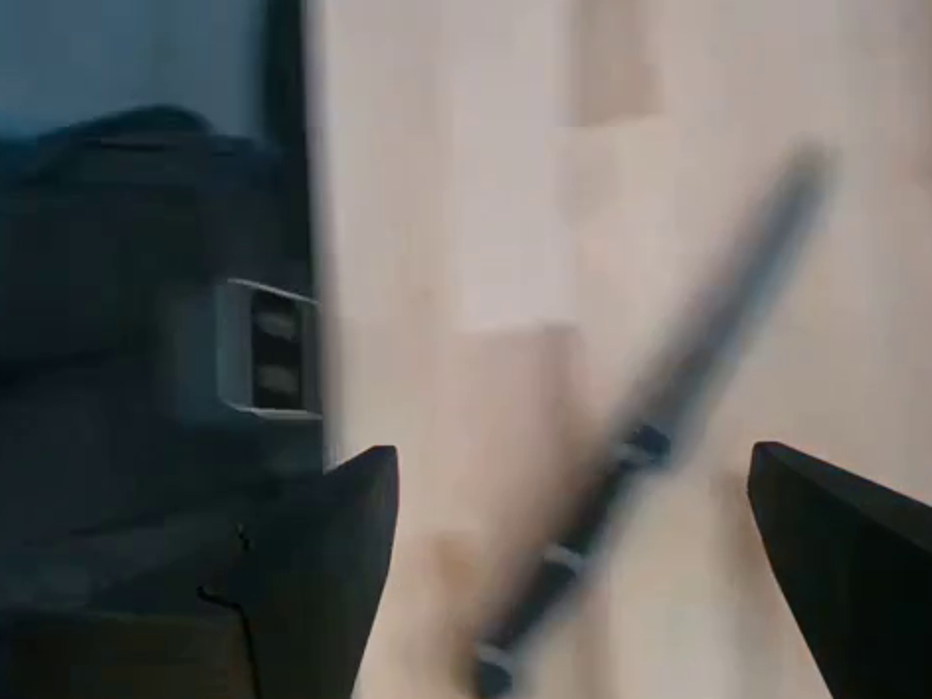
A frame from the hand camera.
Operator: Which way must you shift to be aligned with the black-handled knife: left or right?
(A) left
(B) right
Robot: B
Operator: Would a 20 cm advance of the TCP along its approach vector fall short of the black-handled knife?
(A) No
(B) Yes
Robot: A
